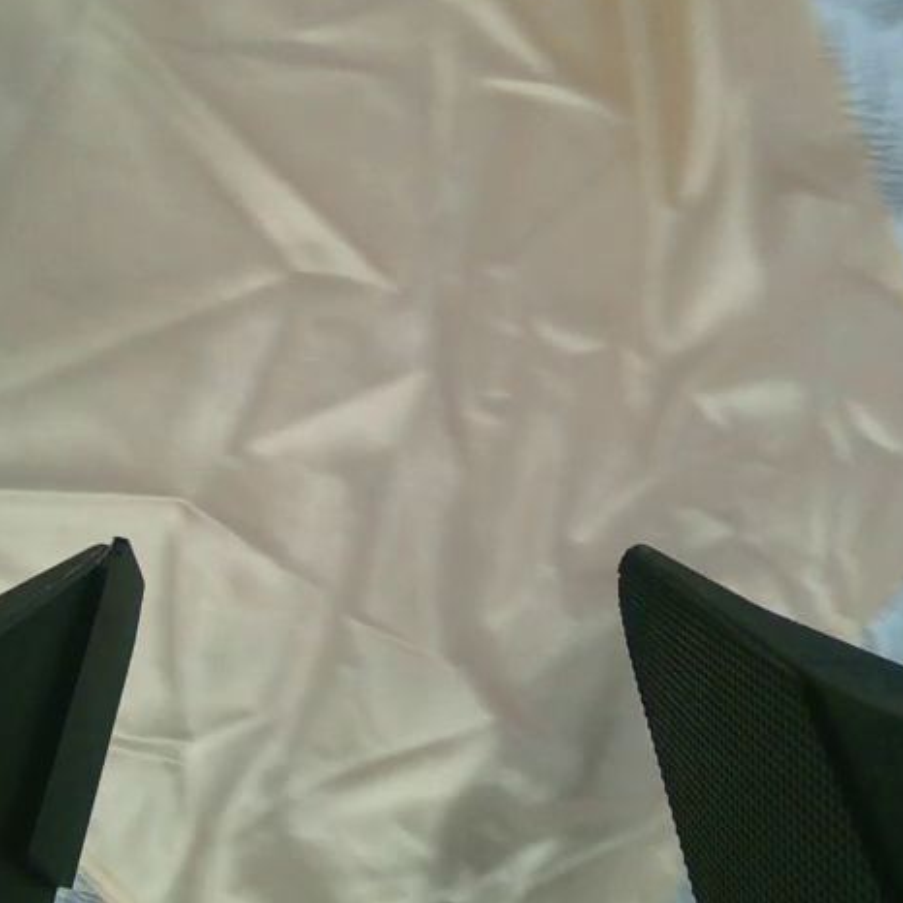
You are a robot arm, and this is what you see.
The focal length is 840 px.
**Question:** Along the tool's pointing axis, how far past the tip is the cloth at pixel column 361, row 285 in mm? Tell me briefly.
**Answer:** Roughly 148mm.

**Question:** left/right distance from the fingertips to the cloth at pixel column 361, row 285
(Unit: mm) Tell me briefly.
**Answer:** From here, 7mm to the left.

